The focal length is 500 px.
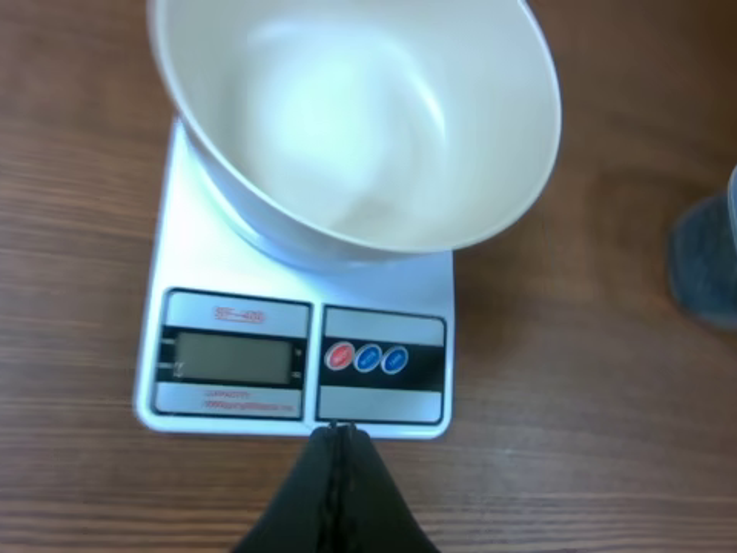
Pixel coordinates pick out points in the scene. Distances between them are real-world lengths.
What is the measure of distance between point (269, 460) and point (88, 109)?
0.656 feet

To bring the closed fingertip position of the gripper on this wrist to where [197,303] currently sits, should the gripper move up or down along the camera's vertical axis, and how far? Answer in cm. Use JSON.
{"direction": "up", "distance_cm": 2.2}

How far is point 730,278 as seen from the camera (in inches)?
12.56

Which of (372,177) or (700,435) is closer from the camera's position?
(372,177)

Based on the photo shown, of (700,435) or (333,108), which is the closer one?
(333,108)

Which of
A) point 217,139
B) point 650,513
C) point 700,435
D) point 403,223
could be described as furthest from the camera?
point 700,435

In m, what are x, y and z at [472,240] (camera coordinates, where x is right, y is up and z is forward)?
(0.037, 0.013, 0.183)

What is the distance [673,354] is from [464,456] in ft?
0.600

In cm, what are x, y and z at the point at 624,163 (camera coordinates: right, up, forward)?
(19.5, 8.6, 38.7)

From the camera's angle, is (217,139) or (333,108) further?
(333,108)

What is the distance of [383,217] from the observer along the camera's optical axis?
0.248 m

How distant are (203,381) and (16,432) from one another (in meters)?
0.080

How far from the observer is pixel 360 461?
0.262 feet

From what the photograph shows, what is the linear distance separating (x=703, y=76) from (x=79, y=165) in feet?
1.689

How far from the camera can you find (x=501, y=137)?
0.241 meters

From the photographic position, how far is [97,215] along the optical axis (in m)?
0.237

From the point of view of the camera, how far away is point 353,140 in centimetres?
25.7

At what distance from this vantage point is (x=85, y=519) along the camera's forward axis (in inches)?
8.02

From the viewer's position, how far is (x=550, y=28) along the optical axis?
0.401m

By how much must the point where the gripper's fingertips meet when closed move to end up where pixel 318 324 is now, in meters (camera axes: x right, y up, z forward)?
(-0.019, 0.011, 0.146)

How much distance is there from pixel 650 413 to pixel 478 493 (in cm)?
14.0

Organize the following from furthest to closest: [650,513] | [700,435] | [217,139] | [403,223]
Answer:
1. [700,435]
2. [650,513]
3. [403,223]
4. [217,139]

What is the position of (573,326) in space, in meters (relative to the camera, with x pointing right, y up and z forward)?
(0.132, -0.032, 0.326)

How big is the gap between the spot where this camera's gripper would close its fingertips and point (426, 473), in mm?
186

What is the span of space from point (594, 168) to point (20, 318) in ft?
1.225

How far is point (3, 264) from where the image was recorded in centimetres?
21.7

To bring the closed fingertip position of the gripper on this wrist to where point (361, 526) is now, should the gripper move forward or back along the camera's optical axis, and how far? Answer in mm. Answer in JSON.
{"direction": "back", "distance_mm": 35}
